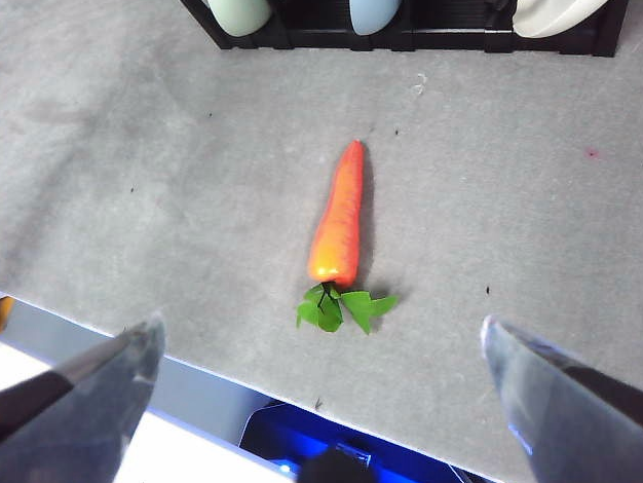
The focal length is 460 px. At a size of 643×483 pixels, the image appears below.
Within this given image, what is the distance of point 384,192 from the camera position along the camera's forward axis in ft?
1.357

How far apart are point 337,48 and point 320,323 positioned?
0.950 feet

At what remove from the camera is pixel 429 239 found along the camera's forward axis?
38.6 centimetres

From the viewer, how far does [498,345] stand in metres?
0.123

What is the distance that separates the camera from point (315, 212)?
1.418ft

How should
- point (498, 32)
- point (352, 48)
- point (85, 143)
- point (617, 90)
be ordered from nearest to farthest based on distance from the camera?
point (617, 90), point (498, 32), point (352, 48), point (85, 143)

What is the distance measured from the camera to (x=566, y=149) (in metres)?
0.367

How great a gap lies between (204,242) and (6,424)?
397 millimetres

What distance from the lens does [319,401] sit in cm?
38.0

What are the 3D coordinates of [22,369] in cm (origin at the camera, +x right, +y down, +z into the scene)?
(-31.9, 13.6, 49.9)

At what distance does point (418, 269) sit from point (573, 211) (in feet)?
0.409

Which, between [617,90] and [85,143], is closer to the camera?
[617,90]

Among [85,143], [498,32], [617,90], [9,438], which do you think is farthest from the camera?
[85,143]

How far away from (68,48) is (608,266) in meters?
0.703

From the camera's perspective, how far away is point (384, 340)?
0.375 meters

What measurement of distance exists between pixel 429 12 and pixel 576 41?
13.7 cm

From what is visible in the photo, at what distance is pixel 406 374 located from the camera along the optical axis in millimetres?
361

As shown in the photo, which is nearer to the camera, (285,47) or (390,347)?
(390,347)

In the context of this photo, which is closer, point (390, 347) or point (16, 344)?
point (390, 347)

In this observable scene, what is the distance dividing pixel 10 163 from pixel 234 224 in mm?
369

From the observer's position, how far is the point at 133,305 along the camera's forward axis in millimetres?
474

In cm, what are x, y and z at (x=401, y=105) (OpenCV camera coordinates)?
(7.5, -12.8, 43.4)

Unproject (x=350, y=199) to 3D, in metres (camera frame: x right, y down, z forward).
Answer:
(0.025, -0.036, 0.397)
